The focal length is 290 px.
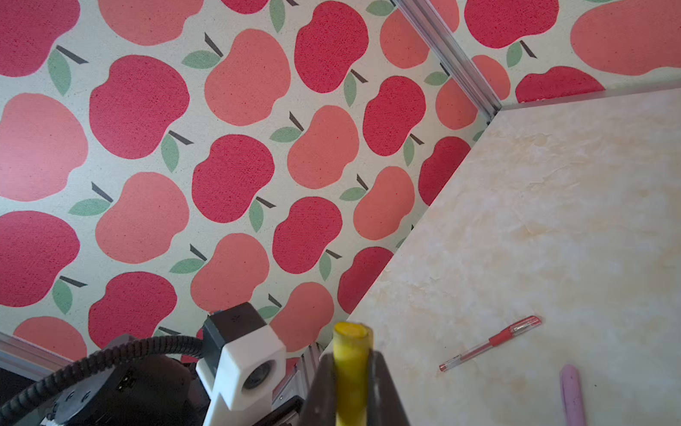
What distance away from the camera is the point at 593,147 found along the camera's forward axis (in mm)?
430

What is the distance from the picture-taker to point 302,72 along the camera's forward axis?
616 millimetres

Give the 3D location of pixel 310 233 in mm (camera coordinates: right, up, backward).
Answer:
(-70, -43, -692)

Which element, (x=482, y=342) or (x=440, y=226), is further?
(x=440, y=226)

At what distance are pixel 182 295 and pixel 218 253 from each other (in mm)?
113

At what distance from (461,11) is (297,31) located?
13.67 inches

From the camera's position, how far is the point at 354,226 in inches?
28.23

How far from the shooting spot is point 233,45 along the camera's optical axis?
22.43 inches

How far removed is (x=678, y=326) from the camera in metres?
0.26

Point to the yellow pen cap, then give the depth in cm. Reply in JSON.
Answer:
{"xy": [349, 387], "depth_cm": 8.8}

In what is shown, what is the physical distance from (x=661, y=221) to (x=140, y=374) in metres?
0.52

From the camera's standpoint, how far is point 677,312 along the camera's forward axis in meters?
0.27

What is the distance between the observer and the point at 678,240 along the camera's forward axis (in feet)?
0.96

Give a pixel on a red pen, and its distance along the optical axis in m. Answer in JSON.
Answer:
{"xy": [489, 343], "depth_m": 0.387}

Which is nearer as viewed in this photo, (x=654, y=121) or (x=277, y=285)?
(x=654, y=121)

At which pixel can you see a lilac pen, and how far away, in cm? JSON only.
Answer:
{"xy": [574, 414], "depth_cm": 27.8}

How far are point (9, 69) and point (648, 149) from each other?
97.5 centimetres

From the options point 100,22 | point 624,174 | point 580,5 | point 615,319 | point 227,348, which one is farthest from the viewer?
point 100,22

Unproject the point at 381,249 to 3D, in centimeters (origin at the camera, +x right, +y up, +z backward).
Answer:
(10.9, -8.6, -74.9)

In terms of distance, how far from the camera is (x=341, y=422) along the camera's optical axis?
92 mm
